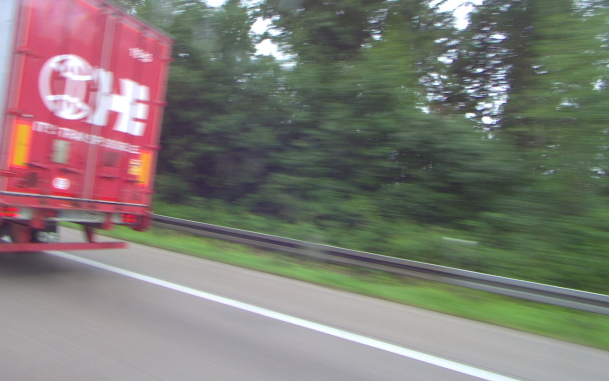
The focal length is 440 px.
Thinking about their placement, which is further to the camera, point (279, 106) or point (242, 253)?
point (279, 106)

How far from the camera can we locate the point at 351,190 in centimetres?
1566

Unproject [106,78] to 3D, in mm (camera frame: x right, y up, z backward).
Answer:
(-2515, 1371, -5378)

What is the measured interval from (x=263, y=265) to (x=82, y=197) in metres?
5.52

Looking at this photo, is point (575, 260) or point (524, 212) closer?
point (575, 260)

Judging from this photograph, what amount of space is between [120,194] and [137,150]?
0.67 meters

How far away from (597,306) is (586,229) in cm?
504

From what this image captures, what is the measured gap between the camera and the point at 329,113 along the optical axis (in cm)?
1801

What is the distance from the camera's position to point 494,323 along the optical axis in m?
7.73

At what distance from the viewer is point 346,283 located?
9.07 m

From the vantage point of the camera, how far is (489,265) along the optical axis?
12.1 m

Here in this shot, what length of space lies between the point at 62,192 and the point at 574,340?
25.6 feet

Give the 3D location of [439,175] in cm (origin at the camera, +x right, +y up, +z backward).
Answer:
(433, 46, -1472)

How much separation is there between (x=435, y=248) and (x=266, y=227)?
629 centimetres

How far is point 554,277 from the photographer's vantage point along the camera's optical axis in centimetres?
1118

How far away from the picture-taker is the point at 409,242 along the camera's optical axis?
12.6 meters

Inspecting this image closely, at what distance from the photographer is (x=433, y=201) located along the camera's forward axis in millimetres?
14447

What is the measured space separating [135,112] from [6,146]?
175 centimetres

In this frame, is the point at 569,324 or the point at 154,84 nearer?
the point at 154,84

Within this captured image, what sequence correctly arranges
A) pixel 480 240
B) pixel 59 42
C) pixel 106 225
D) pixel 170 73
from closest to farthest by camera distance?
pixel 59 42 < pixel 106 225 < pixel 170 73 < pixel 480 240

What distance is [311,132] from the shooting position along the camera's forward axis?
16496 mm

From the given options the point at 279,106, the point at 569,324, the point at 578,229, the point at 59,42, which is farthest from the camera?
the point at 279,106

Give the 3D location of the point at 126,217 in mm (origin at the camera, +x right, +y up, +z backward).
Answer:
(-2512, -371, -5947)
